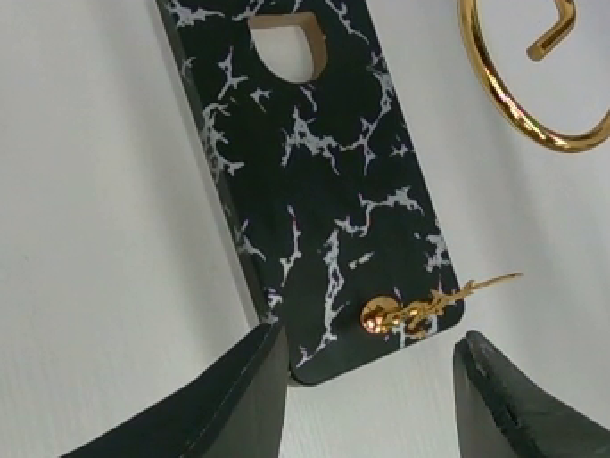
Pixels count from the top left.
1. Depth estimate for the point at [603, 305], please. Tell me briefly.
551 millimetres or so.
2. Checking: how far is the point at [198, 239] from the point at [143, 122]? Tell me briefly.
Straight line: 74 millimetres.
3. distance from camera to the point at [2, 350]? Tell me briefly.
Roughly 351 millimetres.
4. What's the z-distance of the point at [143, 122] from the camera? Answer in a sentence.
I'd estimate 409 millimetres.
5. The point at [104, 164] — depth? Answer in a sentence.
It's 394 millimetres away.
